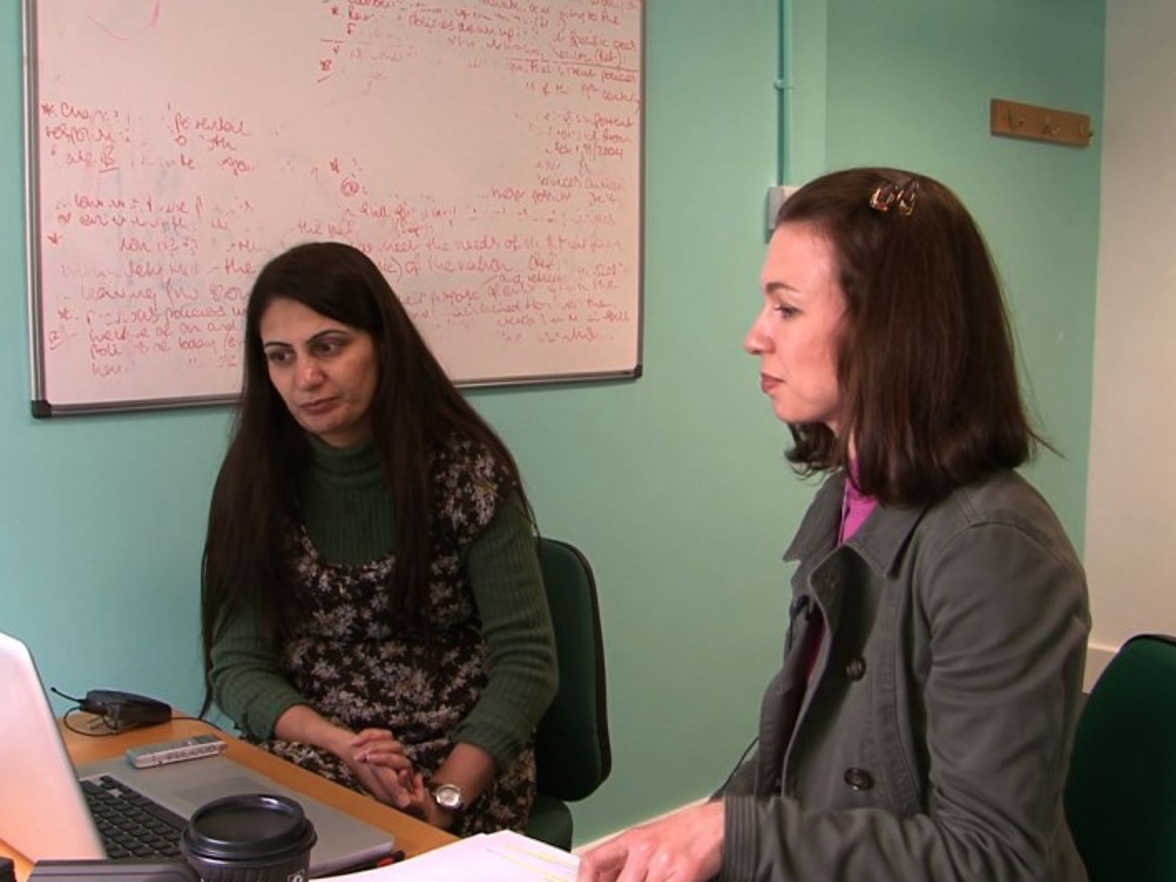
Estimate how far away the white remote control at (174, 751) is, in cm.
157.0
